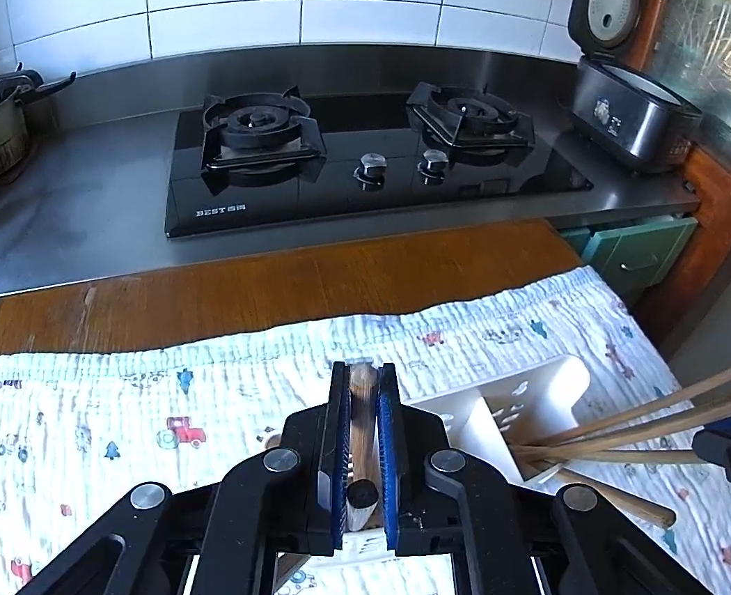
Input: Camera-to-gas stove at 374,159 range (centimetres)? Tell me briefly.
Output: Approximately 64.7 centimetres.
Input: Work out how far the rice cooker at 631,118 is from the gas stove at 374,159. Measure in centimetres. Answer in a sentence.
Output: It's about 58.2 centimetres.
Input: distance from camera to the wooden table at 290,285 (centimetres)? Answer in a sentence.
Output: The wooden table at 290,285 sits about 47.6 centimetres away.
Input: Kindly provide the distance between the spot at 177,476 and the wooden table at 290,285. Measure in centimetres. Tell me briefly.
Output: 24.3 centimetres
